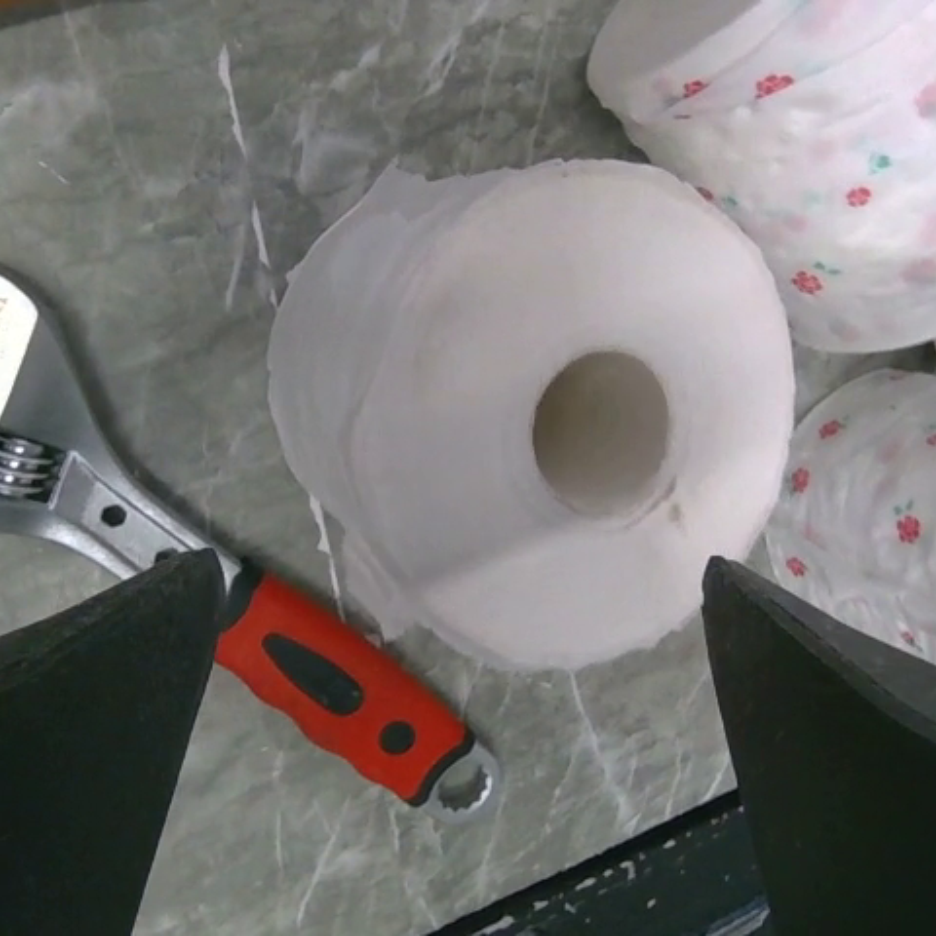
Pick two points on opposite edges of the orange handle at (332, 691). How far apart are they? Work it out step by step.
Actual size: about 3.4 cm
Endpoints: (302, 732), (367, 644)
Apparent size = sqrt((367 - 302)^2 + (732 - 644)^2) = 109 px
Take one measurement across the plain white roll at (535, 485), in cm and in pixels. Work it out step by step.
Actual size: about 10.6 cm
Endpoints: (520, 172), (544, 665)
Apparent size = sqrt((544 - 520)^2 + (665 - 172)^2) = 494 px
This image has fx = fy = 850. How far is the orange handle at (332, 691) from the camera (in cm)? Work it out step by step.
Depth = focal length * actual size / apparent size = 850 * 3.4 / 109 = 26.5 cm
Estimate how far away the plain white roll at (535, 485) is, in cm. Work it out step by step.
Depth = focal length * actual size / apparent size = 850 * 10.6 / 494 = 18.2 cm
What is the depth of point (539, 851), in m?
0.34
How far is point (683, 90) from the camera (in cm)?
21.2
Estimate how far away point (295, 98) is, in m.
0.24
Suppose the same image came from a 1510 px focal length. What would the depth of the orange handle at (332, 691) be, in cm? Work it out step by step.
Depth = focal length * actual size / apparent size = 1510 * 3.4 / 109 = 47.1 cm
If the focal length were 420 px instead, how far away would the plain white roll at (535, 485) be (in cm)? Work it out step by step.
Depth = focal length * actual size / apparent size = 420 * 10.6 / 494 = 9.0 cm
